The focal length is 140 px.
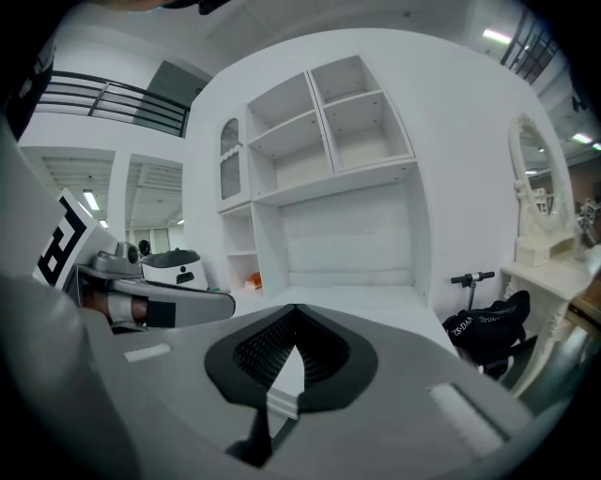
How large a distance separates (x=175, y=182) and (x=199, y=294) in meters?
3.380

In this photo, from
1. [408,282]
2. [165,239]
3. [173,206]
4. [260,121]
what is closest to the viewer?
[408,282]

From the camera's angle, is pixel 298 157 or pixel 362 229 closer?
pixel 362 229

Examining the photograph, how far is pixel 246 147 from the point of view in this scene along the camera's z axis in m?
0.640

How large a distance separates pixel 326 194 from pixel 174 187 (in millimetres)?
3392

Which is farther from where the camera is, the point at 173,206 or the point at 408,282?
the point at 173,206

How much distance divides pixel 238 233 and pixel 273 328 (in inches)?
34.69

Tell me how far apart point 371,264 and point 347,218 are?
257mm

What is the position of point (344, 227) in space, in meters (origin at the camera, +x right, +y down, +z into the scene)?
(0.232, -0.051, 0.704)

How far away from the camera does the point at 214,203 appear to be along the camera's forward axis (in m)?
1.183

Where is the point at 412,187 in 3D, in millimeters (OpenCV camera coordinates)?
(434, -188, 441)

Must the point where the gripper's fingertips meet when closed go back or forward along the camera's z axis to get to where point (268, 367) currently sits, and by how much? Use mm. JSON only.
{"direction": "back", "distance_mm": 39}

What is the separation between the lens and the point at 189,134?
1.520 meters

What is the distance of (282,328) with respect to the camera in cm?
8.1

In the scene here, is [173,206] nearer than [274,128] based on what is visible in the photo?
No

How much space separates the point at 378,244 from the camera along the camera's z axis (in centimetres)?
63.0

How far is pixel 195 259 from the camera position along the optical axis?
3.693ft

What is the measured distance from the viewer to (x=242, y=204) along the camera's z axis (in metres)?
0.686

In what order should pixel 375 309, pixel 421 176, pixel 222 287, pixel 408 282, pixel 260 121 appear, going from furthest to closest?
pixel 222 287 → pixel 260 121 → pixel 408 282 → pixel 375 309 → pixel 421 176

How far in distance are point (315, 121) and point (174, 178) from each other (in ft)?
9.539

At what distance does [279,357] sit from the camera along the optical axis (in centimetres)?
7.8

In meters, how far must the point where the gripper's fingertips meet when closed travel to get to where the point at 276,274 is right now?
0.673

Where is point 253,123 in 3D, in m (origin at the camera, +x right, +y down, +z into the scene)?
(-0.266, -0.671, 0.683)

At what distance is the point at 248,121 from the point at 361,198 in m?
0.750

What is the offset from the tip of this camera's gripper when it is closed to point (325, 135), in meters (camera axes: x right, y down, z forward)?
(0.109, -0.442, 0.364)

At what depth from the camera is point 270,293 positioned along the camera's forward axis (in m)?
0.694

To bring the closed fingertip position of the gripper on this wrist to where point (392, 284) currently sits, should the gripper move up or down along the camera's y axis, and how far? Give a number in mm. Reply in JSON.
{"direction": "down", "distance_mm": 175}
